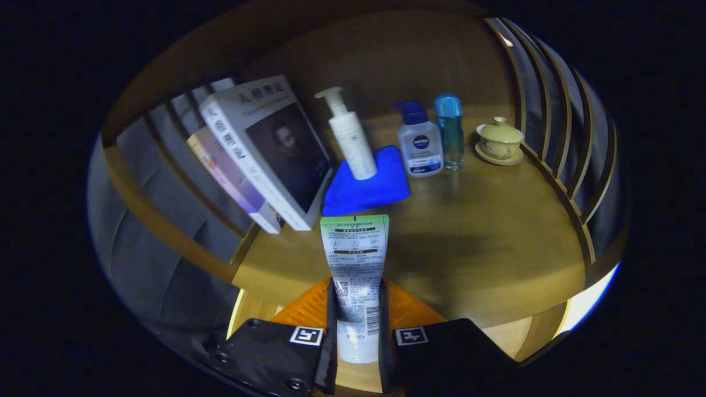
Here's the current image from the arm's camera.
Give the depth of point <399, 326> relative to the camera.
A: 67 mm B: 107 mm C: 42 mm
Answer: A
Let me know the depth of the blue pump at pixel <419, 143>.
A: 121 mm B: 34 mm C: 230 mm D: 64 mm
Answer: C
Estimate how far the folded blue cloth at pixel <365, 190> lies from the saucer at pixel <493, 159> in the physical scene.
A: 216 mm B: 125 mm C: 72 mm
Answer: A
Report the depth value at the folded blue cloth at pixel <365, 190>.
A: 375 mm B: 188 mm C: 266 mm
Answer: C
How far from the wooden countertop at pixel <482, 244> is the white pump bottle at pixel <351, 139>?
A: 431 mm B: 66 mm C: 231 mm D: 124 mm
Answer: C
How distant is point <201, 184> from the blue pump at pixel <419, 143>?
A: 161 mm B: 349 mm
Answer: B
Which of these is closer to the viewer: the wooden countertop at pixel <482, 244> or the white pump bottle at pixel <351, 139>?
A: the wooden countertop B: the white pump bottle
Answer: A
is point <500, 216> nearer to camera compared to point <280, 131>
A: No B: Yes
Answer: B
